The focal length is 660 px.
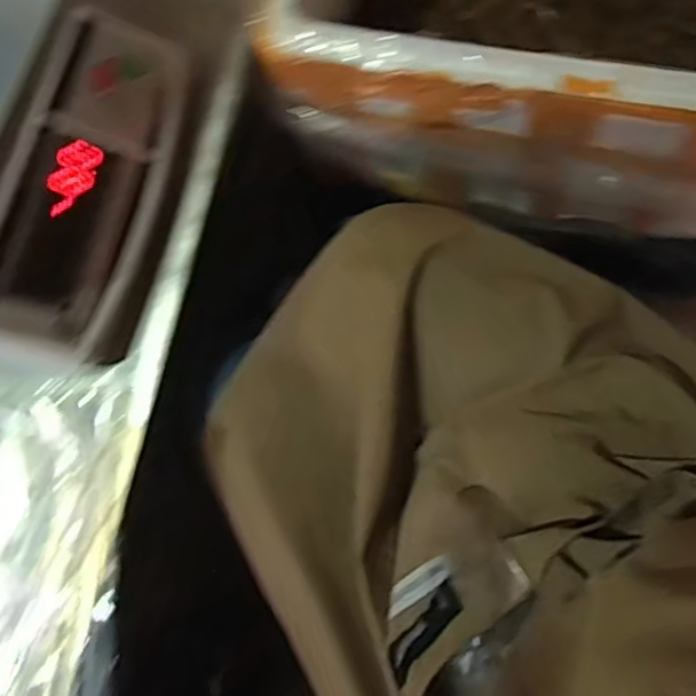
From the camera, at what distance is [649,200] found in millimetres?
622

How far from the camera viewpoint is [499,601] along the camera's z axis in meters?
0.421

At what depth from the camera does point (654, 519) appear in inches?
16.81

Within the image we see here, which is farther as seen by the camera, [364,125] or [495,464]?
[364,125]

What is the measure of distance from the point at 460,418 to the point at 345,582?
0.132 m

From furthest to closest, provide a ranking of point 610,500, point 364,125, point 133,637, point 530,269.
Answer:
point 133,637 → point 364,125 → point 530,269 → point 610,500

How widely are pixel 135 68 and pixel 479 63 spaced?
11.10 inches

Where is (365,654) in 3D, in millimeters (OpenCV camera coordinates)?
(12, 186, 488)

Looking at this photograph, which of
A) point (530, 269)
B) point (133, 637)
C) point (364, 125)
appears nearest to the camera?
point (530, 269)

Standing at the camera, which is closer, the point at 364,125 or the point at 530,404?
the point at 530,404

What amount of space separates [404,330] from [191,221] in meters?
0.193

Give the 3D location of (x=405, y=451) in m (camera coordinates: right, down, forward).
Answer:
(0.042, 0.067, 0.514)

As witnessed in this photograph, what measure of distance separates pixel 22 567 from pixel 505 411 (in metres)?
0.342

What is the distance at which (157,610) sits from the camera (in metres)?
0.759

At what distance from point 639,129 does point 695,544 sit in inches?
13.80

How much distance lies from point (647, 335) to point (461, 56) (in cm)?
26.1

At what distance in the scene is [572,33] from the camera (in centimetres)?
69.5

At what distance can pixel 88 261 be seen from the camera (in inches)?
19.13

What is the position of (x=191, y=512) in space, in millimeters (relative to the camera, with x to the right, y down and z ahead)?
(-175, 170, 812)

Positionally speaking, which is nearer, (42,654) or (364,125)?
(42,654)

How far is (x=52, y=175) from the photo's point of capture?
1.534 feet

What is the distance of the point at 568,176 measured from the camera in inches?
24.30

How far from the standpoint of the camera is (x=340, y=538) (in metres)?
0.503
